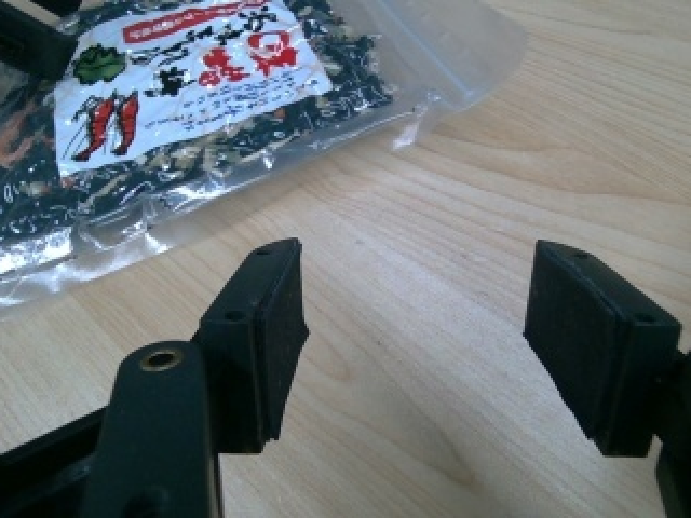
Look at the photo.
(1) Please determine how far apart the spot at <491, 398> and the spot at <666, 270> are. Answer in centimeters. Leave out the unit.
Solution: 7.9
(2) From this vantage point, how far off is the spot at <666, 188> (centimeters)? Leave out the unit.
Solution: 17.4
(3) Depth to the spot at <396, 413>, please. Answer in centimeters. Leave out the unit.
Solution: 14.4
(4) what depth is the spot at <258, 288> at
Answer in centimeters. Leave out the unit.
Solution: 8.4
